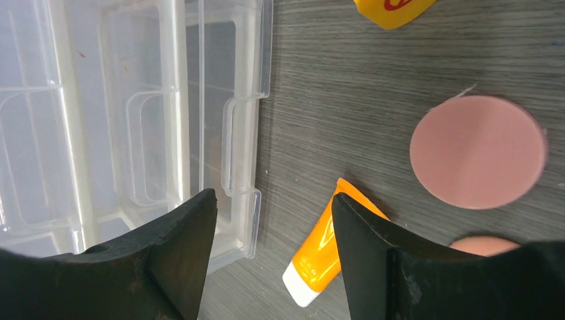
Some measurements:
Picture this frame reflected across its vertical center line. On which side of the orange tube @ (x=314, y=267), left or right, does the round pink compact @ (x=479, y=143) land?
Left.
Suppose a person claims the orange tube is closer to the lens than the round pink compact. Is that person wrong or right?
Wrong.
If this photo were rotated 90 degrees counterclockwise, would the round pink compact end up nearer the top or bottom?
Top.
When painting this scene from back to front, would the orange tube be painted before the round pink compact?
Yes.
